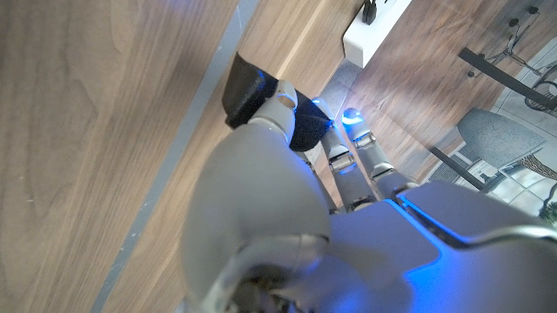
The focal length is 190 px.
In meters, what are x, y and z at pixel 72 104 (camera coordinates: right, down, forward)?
(-0.137, -0.038, 0.128)

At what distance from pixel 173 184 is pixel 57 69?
15.4 centimetres

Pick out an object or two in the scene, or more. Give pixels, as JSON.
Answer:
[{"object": "strap", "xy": [253, 92]}]

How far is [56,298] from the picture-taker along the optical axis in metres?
0.22

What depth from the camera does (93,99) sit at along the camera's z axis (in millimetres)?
135

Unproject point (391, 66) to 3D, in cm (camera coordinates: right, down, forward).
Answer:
(24.4, -20.0, 42.1)

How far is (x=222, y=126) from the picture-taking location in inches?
9.83

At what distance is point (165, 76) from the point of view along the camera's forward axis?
0.527ft

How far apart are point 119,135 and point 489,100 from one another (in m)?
0.56

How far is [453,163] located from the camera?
0.38 meters

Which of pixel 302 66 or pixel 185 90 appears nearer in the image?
pixel 185 90

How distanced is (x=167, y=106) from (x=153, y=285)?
1.187 feet

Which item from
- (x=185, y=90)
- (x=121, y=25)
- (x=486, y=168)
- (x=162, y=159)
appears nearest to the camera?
(x=121, y=25)

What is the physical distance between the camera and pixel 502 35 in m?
0.36

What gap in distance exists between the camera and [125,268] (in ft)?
0.92

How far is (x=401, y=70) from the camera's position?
412mm

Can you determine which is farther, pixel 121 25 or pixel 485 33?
pixel 485 33

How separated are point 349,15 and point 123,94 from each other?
33.8 cm
